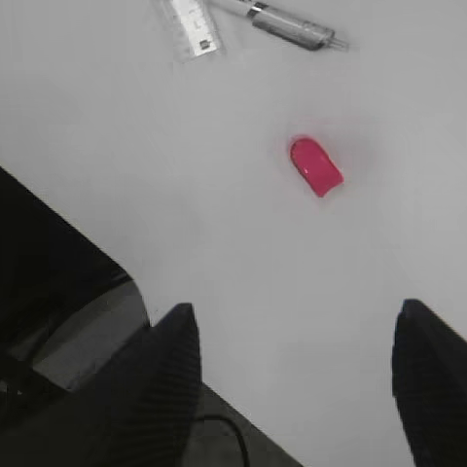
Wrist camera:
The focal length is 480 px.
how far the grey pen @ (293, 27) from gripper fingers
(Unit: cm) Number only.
22
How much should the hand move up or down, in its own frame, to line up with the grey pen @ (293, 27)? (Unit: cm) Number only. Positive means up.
6
